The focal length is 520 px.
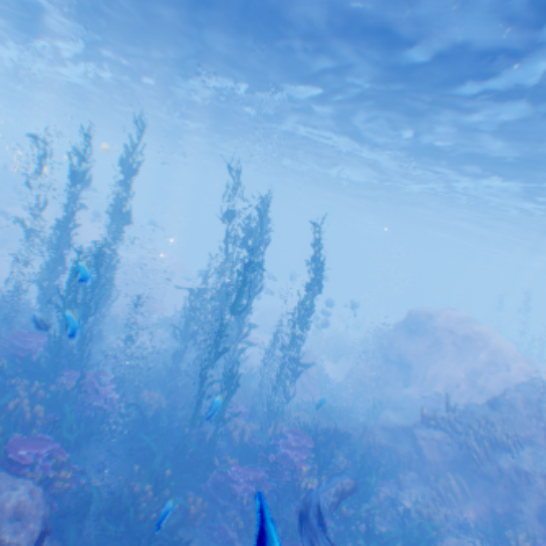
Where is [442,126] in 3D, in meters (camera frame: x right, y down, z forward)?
(6.85, -5.93, 21.08)

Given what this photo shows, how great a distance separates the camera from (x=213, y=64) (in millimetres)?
21284

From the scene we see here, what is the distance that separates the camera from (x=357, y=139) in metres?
26.9

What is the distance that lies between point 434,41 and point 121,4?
34.2 feet

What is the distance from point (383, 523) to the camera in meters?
13.6

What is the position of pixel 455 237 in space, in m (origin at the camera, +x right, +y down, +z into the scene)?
(20.26, -3.95, 57.86)

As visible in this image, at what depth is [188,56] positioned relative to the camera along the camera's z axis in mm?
21121

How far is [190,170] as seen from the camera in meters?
64.2

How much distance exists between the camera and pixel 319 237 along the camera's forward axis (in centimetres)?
1592

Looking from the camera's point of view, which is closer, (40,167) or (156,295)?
(40,167)

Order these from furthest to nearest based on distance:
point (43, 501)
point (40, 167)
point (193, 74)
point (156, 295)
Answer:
point (156, 295) → point (193, 74) → point (40, 167) → point (43, 501)

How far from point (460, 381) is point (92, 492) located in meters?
17.4

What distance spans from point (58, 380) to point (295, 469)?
6647mm

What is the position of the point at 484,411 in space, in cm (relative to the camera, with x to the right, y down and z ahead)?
(652, 424, 1603)

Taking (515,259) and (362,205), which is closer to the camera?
(362,205)

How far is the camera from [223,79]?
22922 millimetres

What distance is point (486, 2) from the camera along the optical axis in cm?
1167

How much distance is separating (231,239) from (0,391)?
26.2ft

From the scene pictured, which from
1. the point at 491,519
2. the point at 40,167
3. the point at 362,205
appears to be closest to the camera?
the point at 491,519

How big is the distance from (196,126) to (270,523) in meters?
36.5

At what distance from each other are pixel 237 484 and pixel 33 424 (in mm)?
4972

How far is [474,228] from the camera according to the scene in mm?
46384
